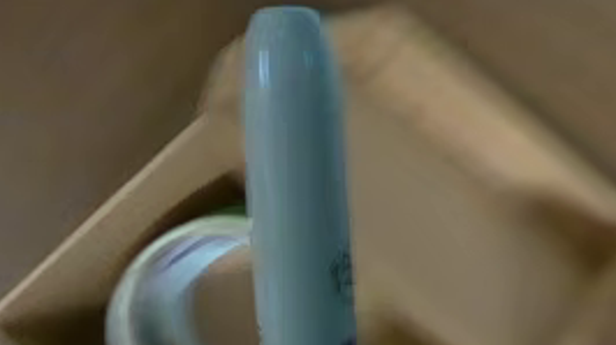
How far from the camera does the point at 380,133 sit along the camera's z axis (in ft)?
1.520

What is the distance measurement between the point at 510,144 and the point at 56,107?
0.902 feet

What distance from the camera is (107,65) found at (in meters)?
0.501

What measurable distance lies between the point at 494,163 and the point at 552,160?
36 mm

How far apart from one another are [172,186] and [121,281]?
0.053 metres

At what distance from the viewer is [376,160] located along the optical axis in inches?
17.88

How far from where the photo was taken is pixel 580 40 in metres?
0.470

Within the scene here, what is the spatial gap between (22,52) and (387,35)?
224mm

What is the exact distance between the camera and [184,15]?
0.507m

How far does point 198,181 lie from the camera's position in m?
0.418

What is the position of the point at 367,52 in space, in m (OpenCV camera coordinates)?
(0.039, -0.075, 0.483)

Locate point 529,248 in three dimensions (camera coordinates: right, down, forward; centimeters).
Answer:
(13.1, 4.5, 42.9)

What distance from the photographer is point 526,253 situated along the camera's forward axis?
429 millimetres

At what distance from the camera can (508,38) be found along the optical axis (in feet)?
1.562

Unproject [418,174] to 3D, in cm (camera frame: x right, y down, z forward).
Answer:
(6.7, 0.1, 45.2)

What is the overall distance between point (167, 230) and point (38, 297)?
79 mm

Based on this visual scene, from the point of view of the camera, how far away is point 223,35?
0.499 metres

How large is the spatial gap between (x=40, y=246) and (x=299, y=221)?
411 mm
